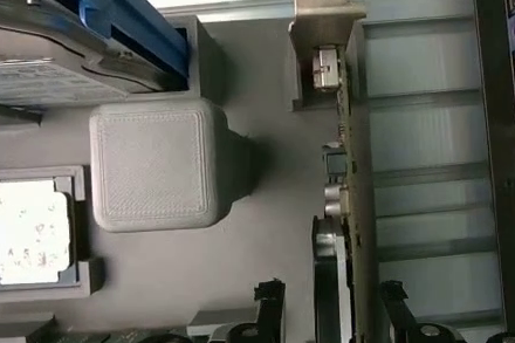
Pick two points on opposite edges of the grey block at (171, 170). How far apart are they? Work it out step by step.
True size ≈ 2.9 cm
Opposite edges: (168, 97), (175, 229)
Size in the image = √((175 − 168)² + (229 − 97)²) = 132 px
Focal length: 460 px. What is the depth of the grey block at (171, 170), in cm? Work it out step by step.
Depth = focal length × true size ÷ size in the image = 460 × 2.9 ÷ 132 = 10.1 cm
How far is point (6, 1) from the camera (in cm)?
9.8
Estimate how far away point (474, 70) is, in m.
0.24
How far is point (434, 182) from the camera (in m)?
0.24
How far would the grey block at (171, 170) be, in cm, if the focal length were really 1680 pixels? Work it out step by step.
Depth = focal length × true size ÷ size in the image = 1680 × 2.9 ÷ 132 = 36.9 cm
